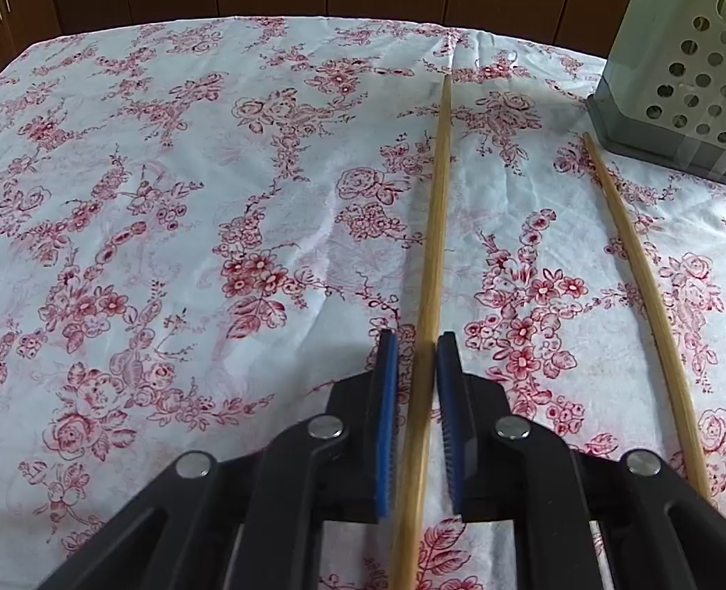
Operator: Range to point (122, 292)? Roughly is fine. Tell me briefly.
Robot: The depth of point (122, 292) is 14cm.
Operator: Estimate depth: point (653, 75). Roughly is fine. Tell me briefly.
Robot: Point (653, 75) appears at a camera distance of 15cm.
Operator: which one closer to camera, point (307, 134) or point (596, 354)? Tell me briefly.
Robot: In the comparison between point (307, 134) and point (596, 354), the closer to the camera is point (596, 354).
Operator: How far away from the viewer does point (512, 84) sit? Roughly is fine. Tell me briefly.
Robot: The distance from the camera to point (512, 84) is 23cm.
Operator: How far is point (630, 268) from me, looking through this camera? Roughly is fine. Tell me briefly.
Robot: The distance between the lens and point (630, 268) is 15cm.
